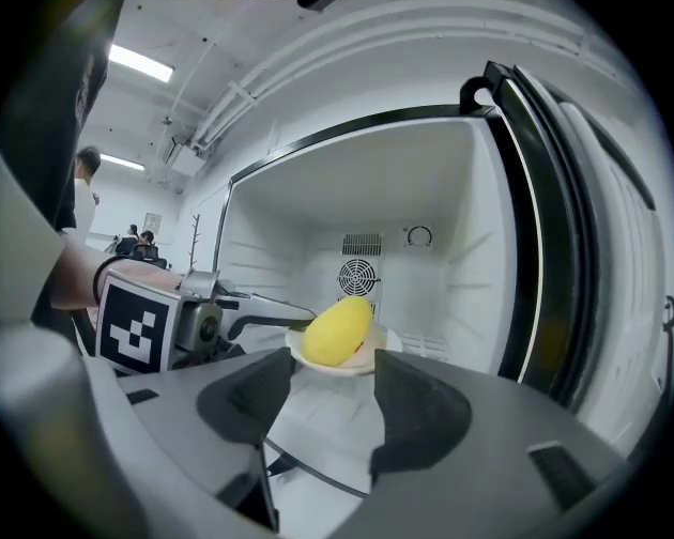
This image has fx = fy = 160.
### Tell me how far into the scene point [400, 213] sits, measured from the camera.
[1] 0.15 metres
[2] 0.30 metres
2

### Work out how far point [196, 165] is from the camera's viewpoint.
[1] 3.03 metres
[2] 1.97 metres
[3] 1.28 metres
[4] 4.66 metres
2

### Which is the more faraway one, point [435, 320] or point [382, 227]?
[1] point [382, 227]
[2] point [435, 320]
1

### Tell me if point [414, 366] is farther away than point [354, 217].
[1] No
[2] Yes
1

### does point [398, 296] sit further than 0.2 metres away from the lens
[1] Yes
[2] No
1

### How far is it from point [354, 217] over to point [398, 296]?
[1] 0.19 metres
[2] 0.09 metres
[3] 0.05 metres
1

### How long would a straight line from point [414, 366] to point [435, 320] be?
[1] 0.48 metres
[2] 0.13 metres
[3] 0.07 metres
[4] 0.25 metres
4

